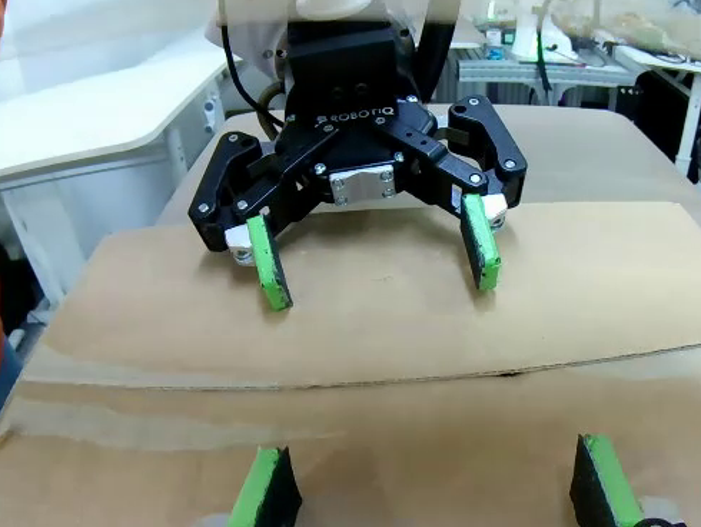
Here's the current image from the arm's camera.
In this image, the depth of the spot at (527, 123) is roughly 65 centimetres.
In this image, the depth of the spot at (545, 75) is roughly 143 centimetres.
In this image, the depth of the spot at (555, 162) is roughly 55 centimetres.
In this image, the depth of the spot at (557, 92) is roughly 152 centimetres.
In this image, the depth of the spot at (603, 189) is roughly 50 centimetres.
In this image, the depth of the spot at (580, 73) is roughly 144 centimetres.
